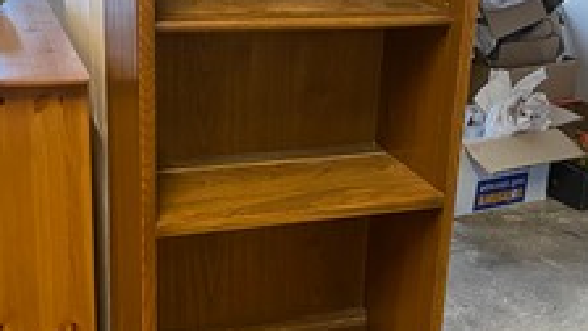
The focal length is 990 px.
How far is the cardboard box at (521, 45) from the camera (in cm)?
464.5
